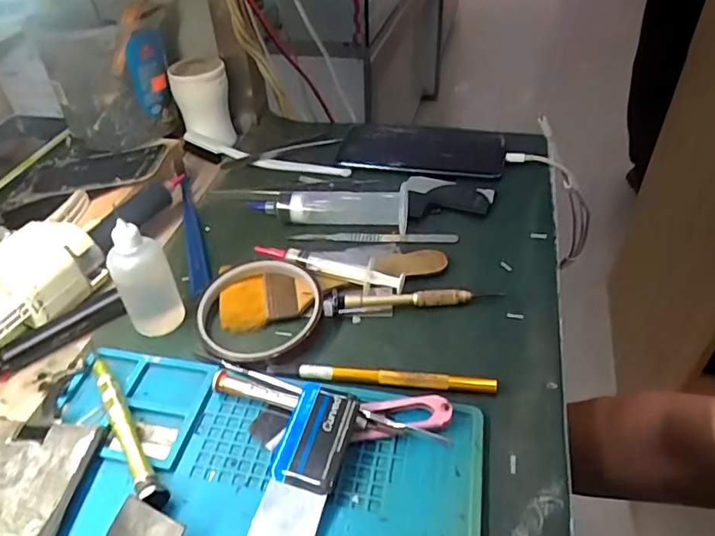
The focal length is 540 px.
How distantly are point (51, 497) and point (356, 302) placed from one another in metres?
0.202

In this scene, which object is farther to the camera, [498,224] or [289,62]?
[289,62]

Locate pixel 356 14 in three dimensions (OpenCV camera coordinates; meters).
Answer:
(-0.002, -0.505, 1.069)

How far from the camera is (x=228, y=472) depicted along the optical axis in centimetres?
28.2

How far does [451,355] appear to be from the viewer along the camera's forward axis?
1.109 feet

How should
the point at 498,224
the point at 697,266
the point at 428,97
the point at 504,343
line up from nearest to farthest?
the point at 504,343 < the point at 498,224 < the point at 697,266 < the point at 428,97

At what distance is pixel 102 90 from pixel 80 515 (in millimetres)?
380

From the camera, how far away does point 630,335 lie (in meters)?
1.009

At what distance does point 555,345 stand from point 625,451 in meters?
0.165

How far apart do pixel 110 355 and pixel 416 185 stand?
0.275 m

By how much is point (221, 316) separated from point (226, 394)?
64 millimetres

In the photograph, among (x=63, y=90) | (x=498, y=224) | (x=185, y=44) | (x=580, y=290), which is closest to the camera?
(x=498, y=224)

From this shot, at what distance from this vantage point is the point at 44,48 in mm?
472

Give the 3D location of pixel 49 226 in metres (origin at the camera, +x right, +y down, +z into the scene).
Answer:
(-0.220, -0.030, 0.377)

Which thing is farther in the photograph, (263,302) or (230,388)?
(263,302)

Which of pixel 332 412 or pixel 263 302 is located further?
pixel 263 302

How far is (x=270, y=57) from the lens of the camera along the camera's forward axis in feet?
1.619

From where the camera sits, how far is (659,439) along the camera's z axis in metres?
0.422

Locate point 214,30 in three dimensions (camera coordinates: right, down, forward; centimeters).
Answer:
(-13.9, -23.0, 51.6)

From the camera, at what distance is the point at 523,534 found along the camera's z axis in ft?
0.835

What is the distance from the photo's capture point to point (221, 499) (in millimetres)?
271

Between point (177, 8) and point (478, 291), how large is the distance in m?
0.412

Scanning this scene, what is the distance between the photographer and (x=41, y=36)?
46.0cm
